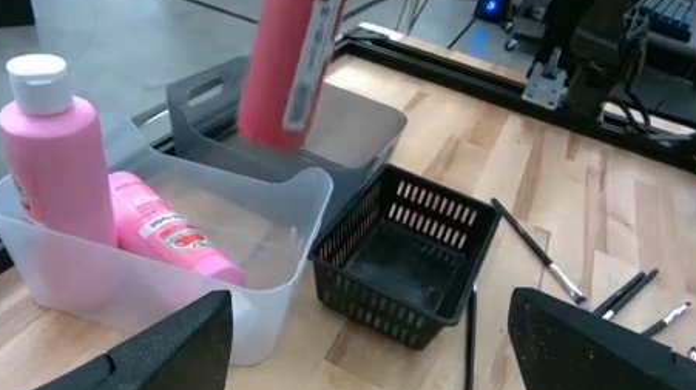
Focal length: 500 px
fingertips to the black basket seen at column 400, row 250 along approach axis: 0.316 meters.
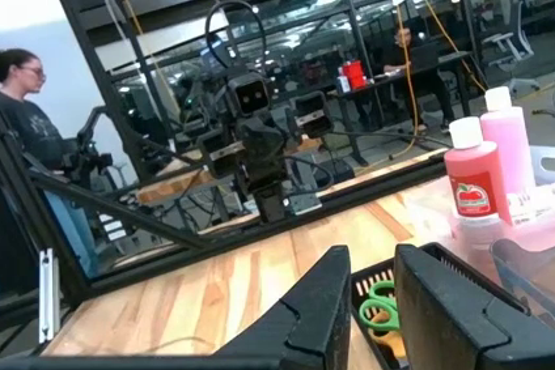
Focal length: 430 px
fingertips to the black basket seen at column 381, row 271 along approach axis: 0.275 meters.
